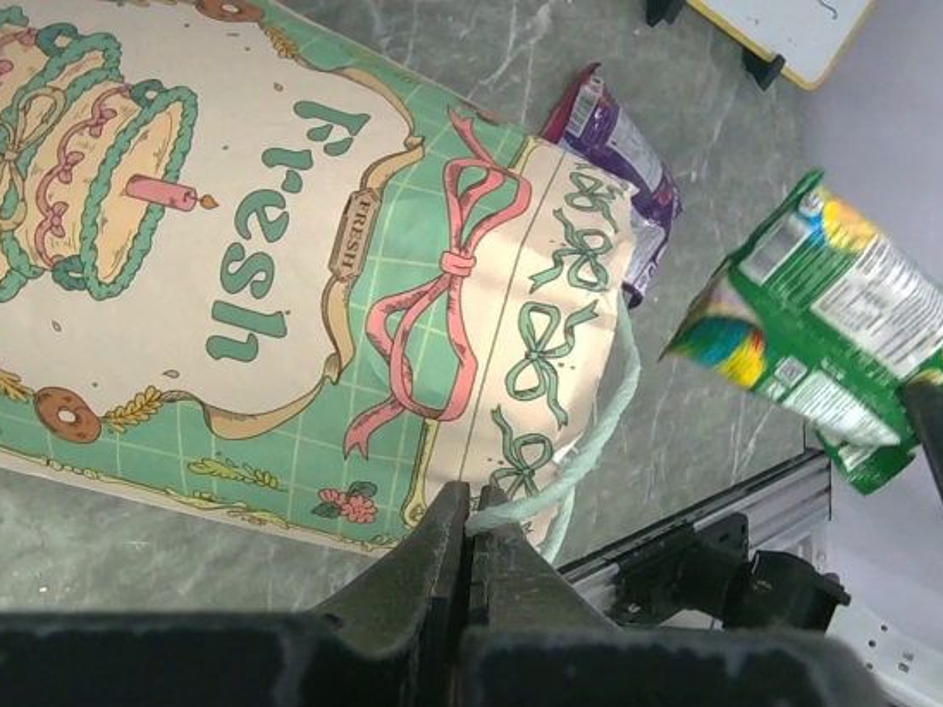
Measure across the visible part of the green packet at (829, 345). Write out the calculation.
Physical size: about 12.5 cm
Opposite edges: (734, 252), (907, 421)
Size in the image = sqrt((907 - 734)^2 + (421 - 252)^2) = 242 px
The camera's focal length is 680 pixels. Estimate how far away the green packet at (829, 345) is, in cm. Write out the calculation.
Depth = focal length * physical size / size in the image = 680 * 12.5 / 242 = 35.1 cm
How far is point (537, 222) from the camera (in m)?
0.17
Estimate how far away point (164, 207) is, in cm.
16.2
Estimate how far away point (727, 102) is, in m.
0.63
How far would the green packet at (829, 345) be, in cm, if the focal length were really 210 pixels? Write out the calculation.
Depth = focal length * physical size / size in the image = 210 * 12.5 / 242 = 10.8 cm
